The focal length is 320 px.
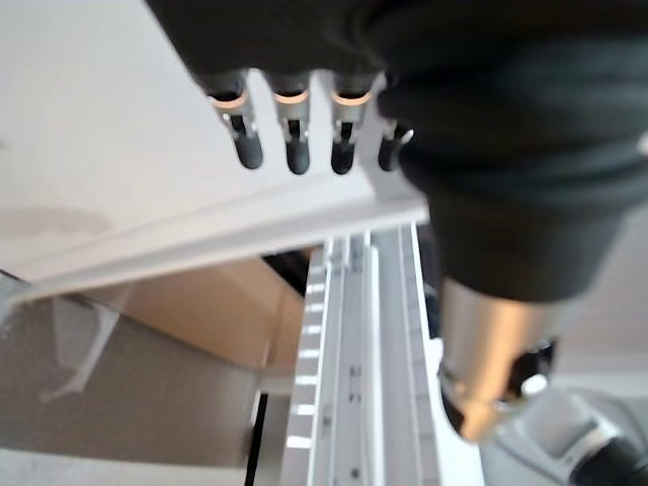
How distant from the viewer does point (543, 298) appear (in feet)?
0.23

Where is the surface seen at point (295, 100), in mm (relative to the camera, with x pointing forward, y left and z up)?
(130, 15, 66)

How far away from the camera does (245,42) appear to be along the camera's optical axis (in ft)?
0.22

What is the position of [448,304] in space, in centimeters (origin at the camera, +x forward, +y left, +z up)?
(9.0, -3.3, -1.2)

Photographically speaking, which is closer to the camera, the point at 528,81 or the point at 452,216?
the point at 528,81

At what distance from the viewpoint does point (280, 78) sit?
110mm

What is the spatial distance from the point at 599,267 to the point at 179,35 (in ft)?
0.34

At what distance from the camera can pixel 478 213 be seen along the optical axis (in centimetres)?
6.2

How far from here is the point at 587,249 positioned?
0.202 feet

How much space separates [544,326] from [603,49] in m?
0.06

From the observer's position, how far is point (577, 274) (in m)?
0.07

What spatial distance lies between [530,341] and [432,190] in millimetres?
52

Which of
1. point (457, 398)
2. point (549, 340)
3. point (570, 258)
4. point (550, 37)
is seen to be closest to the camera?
point (550, 37)

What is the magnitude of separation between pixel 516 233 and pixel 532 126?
20mm

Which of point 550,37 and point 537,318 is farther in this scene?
point 537,318

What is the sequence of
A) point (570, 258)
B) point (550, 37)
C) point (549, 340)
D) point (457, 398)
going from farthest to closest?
point (457, 398)
point (549, 340)
point (570, 258)
point (550, 37)

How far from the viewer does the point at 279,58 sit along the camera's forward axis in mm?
69

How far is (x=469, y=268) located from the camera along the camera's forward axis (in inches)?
2.92

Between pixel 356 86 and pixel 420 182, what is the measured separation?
7.0 centimetres

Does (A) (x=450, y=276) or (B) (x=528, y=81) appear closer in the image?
(B) (x=528, y=81)

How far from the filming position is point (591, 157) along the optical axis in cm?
5.2

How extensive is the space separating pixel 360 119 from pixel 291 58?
0.08 metres

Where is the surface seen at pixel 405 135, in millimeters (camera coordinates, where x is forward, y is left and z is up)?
(147, -34, 58)
